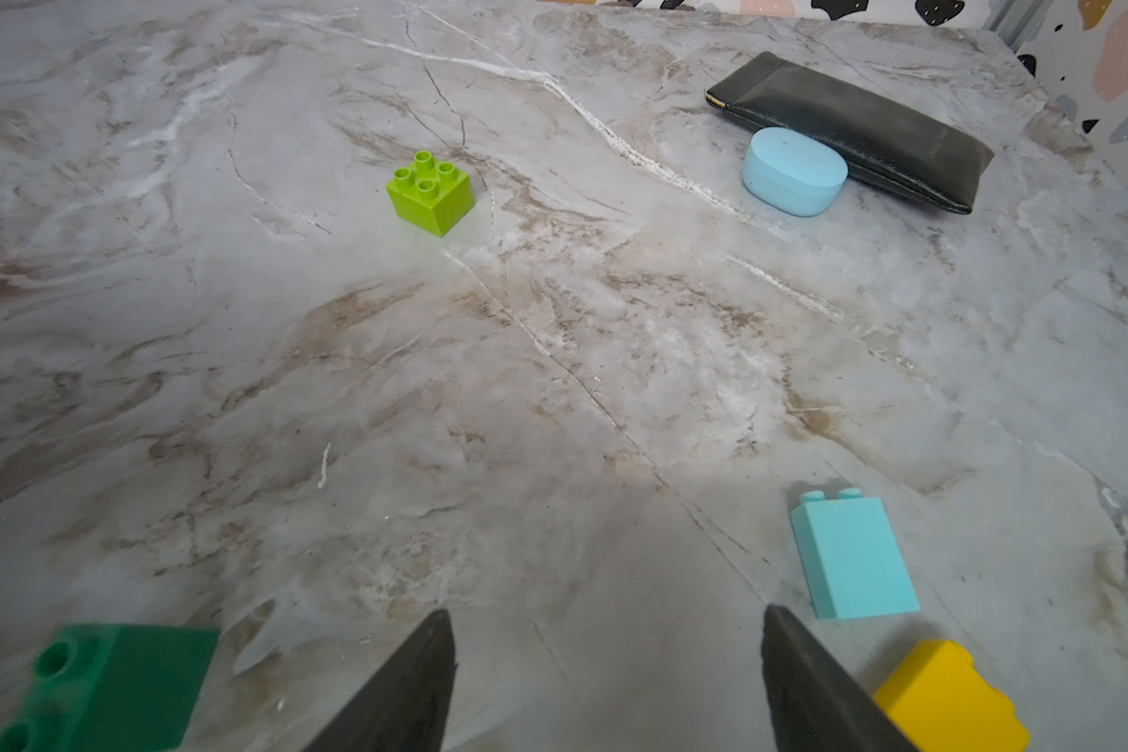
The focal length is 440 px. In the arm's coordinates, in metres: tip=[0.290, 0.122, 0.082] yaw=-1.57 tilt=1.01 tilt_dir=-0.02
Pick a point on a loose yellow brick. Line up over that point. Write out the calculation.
Loose yellow brick: pixel (949, 710)
Where the gripper would land: (607, 646)
Offset right in the image ≈ 0.111 m
Offset up in the image ≈ -0.016 m
Image right, in the arm's axes = (cos(yaw), sin(yaw)) = (cos(-1.57), sin(-1.57)) = (0.001, -1.000)
Image up, in the arm's axes = (-sin(yaw), cos(yaw)) = (1.000, 0.001)
Move = offset right · image right + offset up · image up = 0.111 · (0.001, -1.000) + (-0.016) · (1.000, 0.001) = (-0.016, -0.111) m
New position = tip + move = (0.290, 0.122) + (-0.016, -0.111) = (0.274, 0.011) m
Distance to move = √((-0.016)² + (-0.111)²) = 0.112 m
Lined up already (within 0.02 m)? 0.112 ≥ 0.02, so no
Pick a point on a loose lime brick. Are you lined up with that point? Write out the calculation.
Loose lime brick: pixel (429, 189)
Where the gripper would land: (607, 646)
Offset right in the image ≈ -0.096 m
Offset up in the image ≈ 0.191 m
Image right, in the arm's axes = (cos(yaw), sin(yaw)) = (cos(-1.57), sin(-1.57)) = (0.001, -1.000)
Image up, in the arm's axes = (-sin(yaw), cos(yaw)) = (1.000, 0.001)
Move = offset right · image right + offset up · image up = -0.096 · (0.001, -1.000) + 0.191 · (1.000, 0.001) = (0.191, 0.096) m
New position = tip + move = (0.290, 0.122) + (0.191, 0.096) = (0.481, 0.218) m
Distance to move = √(0.191² + 0.096²) = 0.214 m
Lined up (within 0.02 m)? 0.214 ≥ 0.02, so no
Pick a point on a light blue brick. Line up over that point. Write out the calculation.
Light blue brick: pixel (853, 559)
Where the gripper would land: (607, 646)
Offset right in the image ≈ 0.091 m
Offset up in the image ≈ 0.026 m
Image right, in the arm's axes = (cos(yaw), sin(yaw)) = (cos(-1.57), sin(-1.57)) = (0.001, -1.000)
Image up, in the arm's axes = (-sin(yaw), cos(yaw)) = (1.000, 0.001)
Move = offset right · image right + offset up · image up = 0.091 · (0.001, -1.000) + 0.026 · (1.000, 0.001) = (0.026, -0.091) m
New position = tip + move = (0.290, 0.122) + (0.026, -0.091) = (0.316, 0.031) m
Distance to move = √(0.026² + (-0.091)²) = 0.095 m
Lined up already (within 0.02 m)? 0.095 ≥ 0.02, so no
